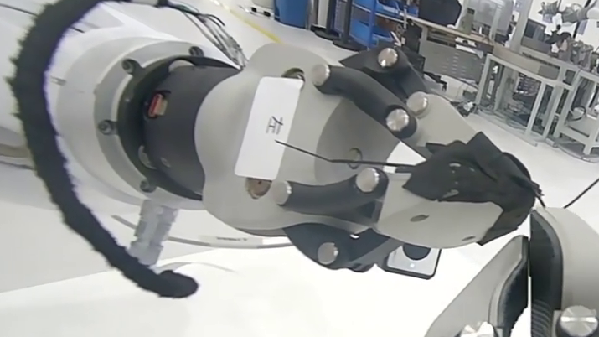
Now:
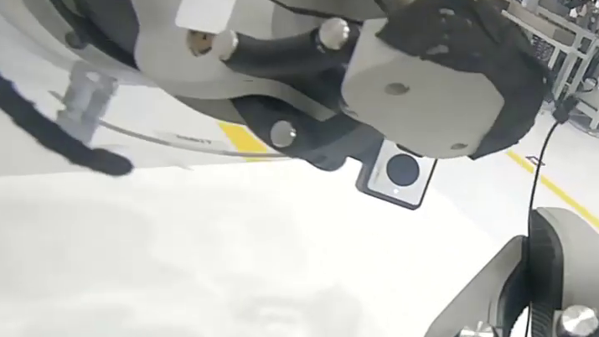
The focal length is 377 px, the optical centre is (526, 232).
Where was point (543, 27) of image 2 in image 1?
[527, 65]
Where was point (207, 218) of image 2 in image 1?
[236, 299]
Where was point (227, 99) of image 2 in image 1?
[280, 228]
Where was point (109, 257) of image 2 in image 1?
out of view
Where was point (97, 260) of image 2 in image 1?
out of view
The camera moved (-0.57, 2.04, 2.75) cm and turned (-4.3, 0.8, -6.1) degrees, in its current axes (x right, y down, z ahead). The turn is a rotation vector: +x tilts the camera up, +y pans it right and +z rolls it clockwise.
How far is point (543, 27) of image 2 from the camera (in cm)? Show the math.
Match in image 1: (527, 65)
Lens distortion: small
Without the rotation = (527, 65) rotated by (4.3, -0.8, 6.1) degrees = (542, 31)
Disparity in y = 31 - 27 = 4 px, too small to triangulate
Estimated depth ≈ 366.3 cm
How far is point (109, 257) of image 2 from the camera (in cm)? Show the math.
Match in image 1: out of view, so can't triangulate
Estimated depth ≈ 27.3 cm
